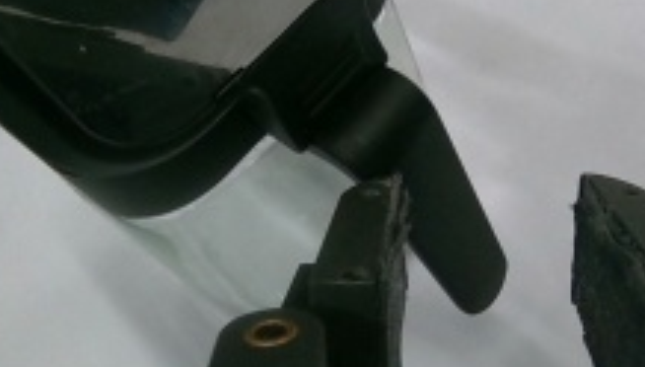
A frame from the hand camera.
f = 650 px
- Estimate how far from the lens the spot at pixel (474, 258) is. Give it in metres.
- Roughly 0.127 metres
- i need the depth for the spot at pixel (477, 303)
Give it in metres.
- Roughly 0.133 metres
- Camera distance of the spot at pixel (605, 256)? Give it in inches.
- Roughly 3.3 inches
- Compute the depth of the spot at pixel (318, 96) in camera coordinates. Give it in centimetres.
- Roughly 10.6 centimetres
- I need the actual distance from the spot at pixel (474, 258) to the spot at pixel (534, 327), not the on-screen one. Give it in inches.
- Roughly 1.4 inches
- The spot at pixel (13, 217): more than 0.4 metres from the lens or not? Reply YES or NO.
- NO
